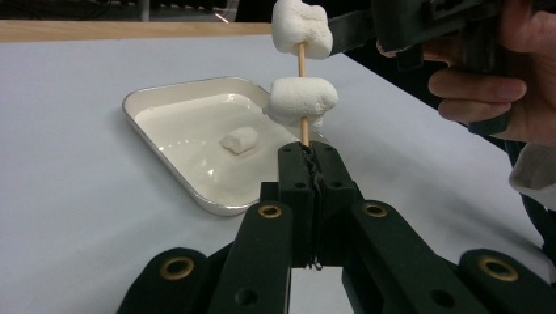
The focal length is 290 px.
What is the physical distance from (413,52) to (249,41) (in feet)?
1.051

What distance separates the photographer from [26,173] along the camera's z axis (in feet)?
0.596

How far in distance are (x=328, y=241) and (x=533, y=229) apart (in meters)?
0.364

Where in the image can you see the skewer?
(302, 62)

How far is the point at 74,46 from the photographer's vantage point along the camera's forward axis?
0.304 metres

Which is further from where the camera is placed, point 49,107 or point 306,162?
point 49,107

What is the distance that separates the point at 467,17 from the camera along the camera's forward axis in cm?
14.2

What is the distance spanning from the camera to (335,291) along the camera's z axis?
0.620 feet

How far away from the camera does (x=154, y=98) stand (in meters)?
0.263

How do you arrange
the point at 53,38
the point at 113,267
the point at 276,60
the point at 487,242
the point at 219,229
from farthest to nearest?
the point at 276,60 > the point at 53,38 > the point at 487,242 > the point at 219,229 > the point at 113,267

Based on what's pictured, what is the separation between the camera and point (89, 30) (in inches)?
14.84

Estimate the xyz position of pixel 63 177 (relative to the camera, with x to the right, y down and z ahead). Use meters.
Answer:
(-0.143, 0.013, 0.188)

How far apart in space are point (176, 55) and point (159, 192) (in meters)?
0.224

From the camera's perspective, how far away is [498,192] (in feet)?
1.169

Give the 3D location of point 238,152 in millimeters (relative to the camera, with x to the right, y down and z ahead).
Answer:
(-35, -4, 250)

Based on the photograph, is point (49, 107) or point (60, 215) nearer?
point (60, 215)

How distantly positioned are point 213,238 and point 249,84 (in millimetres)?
195

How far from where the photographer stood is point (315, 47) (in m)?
0.199
